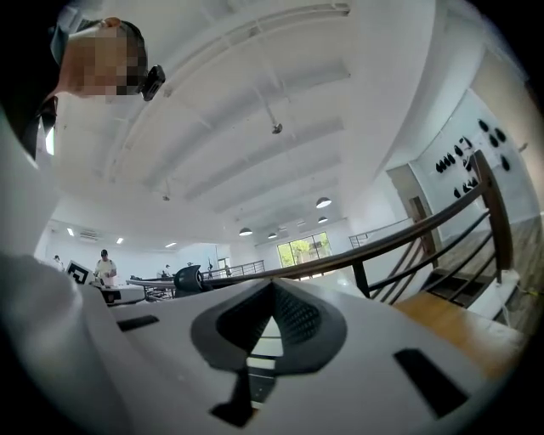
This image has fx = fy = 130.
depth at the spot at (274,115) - 229.0 cm.
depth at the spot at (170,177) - 293.3 cm.
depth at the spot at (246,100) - 183.5 cm.
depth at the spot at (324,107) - 219.3 cm.
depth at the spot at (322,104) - 212.0 cm.
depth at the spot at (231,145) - 277.5 cm.
